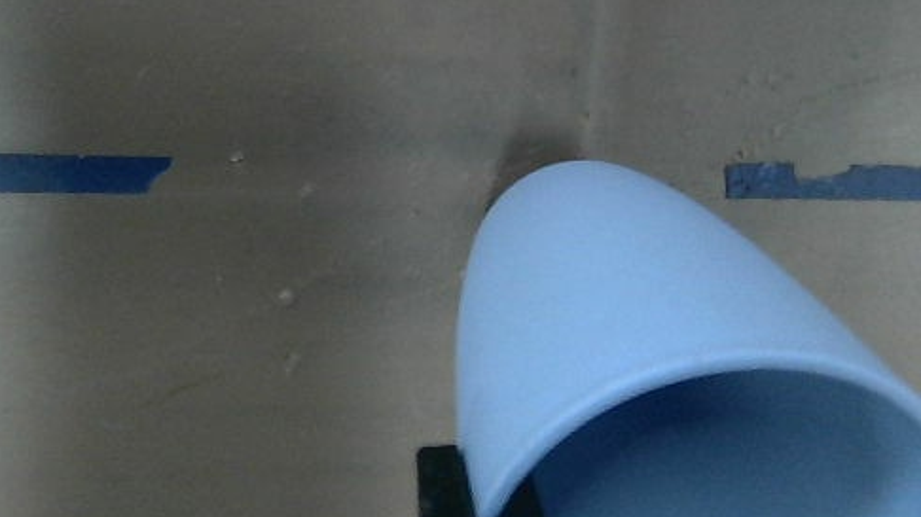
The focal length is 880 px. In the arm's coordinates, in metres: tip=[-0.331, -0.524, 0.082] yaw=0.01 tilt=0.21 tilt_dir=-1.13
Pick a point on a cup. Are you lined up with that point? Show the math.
Cup: at (700, 425)
Going straight down, the gripper lands at: (429, 296)
Gap right in the image: about 0.055 m
Gap up in the image: about -0.008 m
Image right, in the arm's axes = (cos(yaw), sin(yaw)) = (cos(0.01), sin(0.01)) = (1.000, 0.010)
Image up, in the arm's axes = (-sin(yaw), cos(yaw)) = (-0.010, 1.000)
Move = gap right * image right + gap up * image up = 0.055 * (1.000, 0.010) + (-0.008) * (-0.010, 1.000) = (0.055, -0.007) m
Goal = tip + move = (-0.331, -0.524) + (0.055, -0.007) = (-0.276, -0.531) m
Length of the move = sqrt(0.055^2 + (-0.007)^2) = 0.055 m
Lined up (within 0.02 m)? 0.055 >= 0.02, so no
